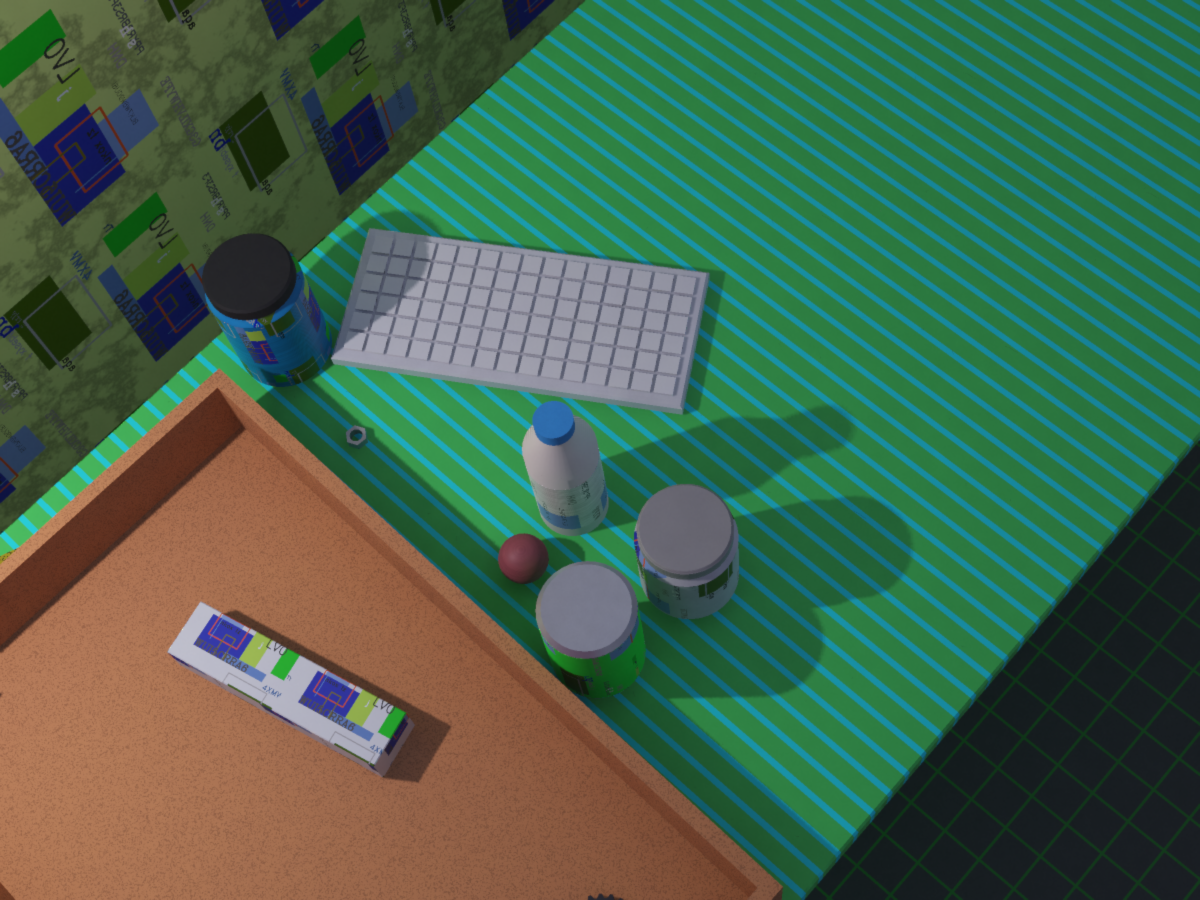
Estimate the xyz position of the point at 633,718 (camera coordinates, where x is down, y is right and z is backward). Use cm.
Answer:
(20.5, 2.6, -130.1)

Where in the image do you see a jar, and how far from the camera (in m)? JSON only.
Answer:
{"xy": [266, 309], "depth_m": 1.330}

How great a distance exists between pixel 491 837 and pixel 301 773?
0.512 ft

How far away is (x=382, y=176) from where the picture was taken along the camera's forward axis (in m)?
2.134

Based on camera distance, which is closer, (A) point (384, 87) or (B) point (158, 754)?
(B) point (158, 754)

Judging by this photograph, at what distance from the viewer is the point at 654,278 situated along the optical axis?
56.64 inches

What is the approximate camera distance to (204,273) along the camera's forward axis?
134.3 cm

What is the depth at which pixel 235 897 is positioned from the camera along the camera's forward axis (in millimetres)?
1264

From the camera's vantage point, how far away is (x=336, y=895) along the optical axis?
49.55 inches

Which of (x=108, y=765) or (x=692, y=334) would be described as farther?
(x=692, y=334)

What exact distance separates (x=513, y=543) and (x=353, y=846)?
0.258m

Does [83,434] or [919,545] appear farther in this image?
[83,434]

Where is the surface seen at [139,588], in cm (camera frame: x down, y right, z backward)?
(11.2, -37.1, -137.3)

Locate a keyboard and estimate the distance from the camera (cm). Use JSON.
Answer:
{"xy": [523, 320], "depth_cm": 143.2}

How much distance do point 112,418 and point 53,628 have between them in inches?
27.18

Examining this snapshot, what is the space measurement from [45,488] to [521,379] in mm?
837

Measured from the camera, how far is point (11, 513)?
1981 mm

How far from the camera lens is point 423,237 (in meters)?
1.477

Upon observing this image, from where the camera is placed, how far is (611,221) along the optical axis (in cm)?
148.5
